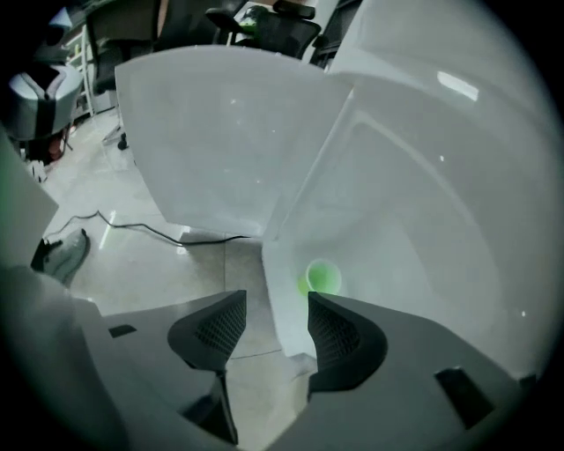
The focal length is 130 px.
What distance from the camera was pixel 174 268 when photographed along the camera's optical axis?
29.6 cm

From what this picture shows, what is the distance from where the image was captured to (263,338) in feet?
0.870

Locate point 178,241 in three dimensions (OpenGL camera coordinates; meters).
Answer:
(-0.299, -0.048, -0.335)

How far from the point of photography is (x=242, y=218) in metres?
0.305

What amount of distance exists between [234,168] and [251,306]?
0.317 m

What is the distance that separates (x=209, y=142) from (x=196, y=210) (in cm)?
16.0

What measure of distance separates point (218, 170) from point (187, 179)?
0.220ft

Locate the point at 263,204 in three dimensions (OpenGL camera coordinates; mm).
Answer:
(-34, 44, -277)

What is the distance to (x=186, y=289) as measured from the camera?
0.280 metres

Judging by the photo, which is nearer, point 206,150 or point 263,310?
point 206,150

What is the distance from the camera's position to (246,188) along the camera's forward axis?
0.242 meters

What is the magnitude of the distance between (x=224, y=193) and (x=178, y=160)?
102 mm

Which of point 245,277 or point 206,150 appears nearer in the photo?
point 206,150

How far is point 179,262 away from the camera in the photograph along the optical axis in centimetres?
30.9

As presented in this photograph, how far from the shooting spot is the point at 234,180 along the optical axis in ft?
0.741

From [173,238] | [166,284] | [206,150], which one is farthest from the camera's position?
[173,238]

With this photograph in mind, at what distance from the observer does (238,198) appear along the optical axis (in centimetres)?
25.8

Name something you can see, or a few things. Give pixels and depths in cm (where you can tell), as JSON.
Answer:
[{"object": "cup", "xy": [321, 277]}, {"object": "flat door", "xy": [211, 132], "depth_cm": 15.9}, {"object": "cabinet", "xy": [423, 220]}, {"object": "thin black cable", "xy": [151, 229]}]
